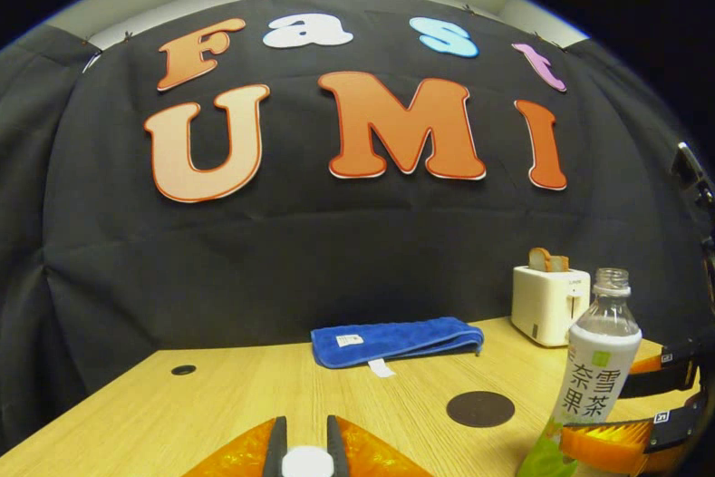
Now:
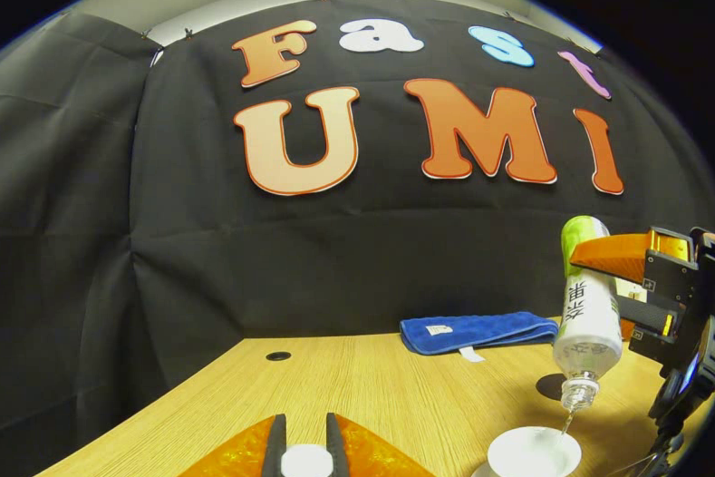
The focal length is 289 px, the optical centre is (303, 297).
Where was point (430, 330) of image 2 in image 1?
[340, 341]
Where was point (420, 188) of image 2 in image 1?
[328, 189]
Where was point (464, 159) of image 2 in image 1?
[377, 155]
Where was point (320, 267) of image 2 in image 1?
[222, 276]
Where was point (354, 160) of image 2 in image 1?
[257, 162]
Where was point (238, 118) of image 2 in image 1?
[148, 123]
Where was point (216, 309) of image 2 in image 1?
[127, 322]
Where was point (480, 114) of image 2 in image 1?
[401, 107]
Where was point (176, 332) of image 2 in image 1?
[91, 345]
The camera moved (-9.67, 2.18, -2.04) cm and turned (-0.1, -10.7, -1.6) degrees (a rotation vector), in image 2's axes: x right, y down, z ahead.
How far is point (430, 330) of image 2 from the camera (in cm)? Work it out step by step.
In image 1: (340, 341)
Lens distortion: too large to triangulate
Depth ≈ 59.4 cm
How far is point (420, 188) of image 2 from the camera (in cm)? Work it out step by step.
In image 1: (328, 189)
Lens distortion: too large to triangulate
Depth ≈ 55.8 cm
